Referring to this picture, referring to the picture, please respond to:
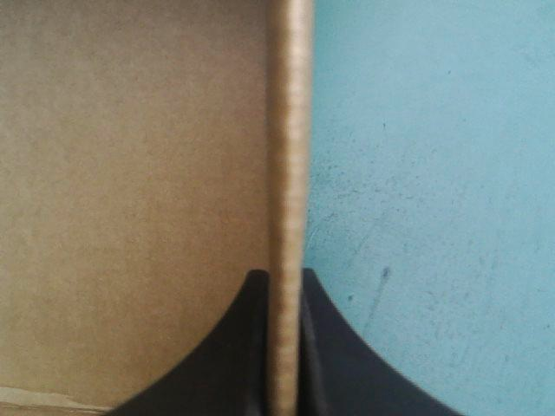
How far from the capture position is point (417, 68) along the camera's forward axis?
0.446 meters

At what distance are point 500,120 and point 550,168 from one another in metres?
0.062

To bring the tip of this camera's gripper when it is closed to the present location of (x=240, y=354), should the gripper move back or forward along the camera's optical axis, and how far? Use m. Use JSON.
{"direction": "back", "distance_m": 0.044}

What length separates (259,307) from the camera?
9.6 cm

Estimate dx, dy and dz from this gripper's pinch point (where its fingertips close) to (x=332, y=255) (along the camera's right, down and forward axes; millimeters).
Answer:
(50, 29, 267)

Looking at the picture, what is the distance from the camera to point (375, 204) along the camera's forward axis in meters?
0.401

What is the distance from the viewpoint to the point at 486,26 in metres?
0.454

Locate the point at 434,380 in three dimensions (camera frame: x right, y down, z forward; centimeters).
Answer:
(12.6, 15.5, 34.6)

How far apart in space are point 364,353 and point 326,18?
460 millimetres

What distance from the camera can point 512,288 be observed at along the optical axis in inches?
14.33

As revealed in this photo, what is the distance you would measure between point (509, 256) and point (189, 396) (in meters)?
0.377

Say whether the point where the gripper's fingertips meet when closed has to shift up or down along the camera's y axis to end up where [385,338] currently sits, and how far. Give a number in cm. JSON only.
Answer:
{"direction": "down", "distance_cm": 9.4}

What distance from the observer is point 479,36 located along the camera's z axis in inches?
17.74

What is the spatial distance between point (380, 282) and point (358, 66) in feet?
0.740

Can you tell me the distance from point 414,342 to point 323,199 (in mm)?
146

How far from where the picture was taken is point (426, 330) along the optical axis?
359 millimetres

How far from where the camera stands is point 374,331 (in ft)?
1.191

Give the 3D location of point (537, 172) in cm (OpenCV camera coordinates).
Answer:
(23.8, -1.4, 39.5)

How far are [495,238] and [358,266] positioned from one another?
122 mm

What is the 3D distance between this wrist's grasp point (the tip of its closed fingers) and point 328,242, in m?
0.276

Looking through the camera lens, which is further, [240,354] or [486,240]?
[486,240]

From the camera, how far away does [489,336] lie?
353 millimetres

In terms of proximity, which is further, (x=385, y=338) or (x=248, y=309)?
(x=385, y=338)

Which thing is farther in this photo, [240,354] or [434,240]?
[434,240]

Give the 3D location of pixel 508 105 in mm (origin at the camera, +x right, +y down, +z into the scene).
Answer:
(226, -80, 421)
